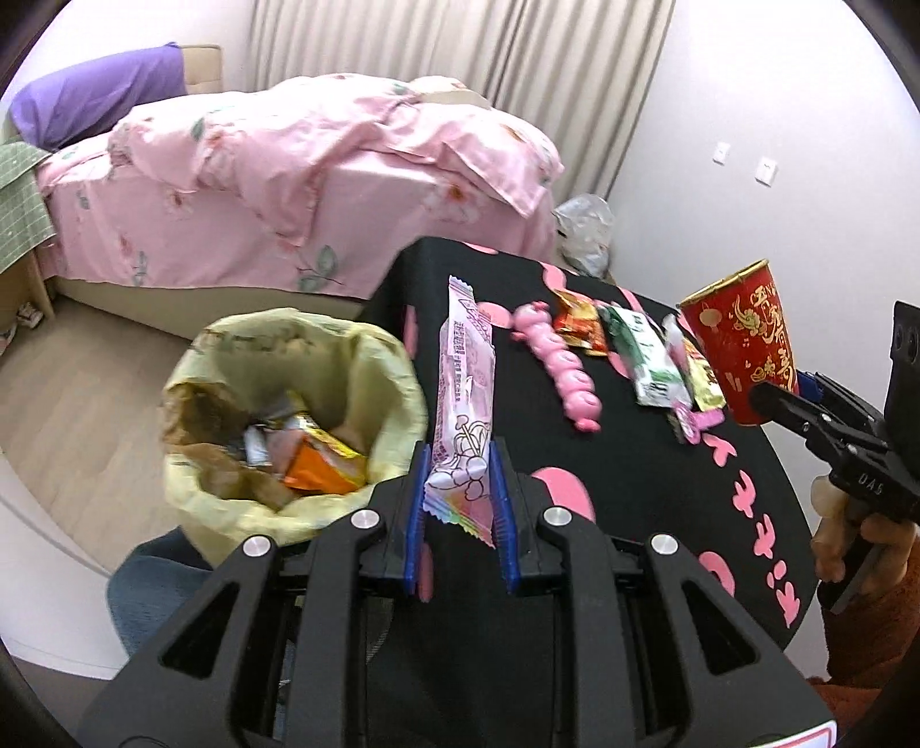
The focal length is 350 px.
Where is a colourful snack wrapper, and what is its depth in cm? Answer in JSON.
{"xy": [458, 481], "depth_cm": 10.8}
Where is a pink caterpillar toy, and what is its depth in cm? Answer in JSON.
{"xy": [532, 320], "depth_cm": 33.8}
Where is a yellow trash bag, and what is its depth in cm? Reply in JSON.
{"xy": [352, 372], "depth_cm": 32.1}
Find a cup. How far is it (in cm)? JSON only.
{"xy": [736, 320], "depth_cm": 14.1}
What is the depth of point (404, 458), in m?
0.239
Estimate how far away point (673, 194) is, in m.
1.257
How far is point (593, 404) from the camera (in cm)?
27.8
